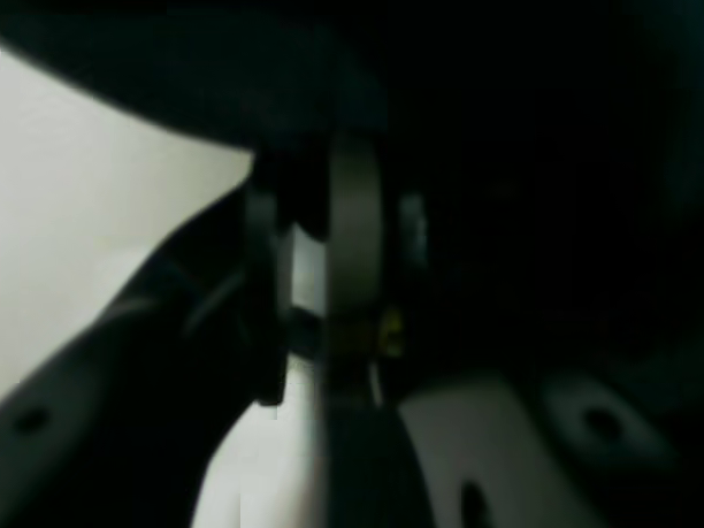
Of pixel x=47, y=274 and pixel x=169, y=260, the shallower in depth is pixel x=169, y=260.
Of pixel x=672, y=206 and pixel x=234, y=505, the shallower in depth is pixel x=672, y=206.
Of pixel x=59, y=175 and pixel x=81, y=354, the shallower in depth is pixel x=81, y=354.
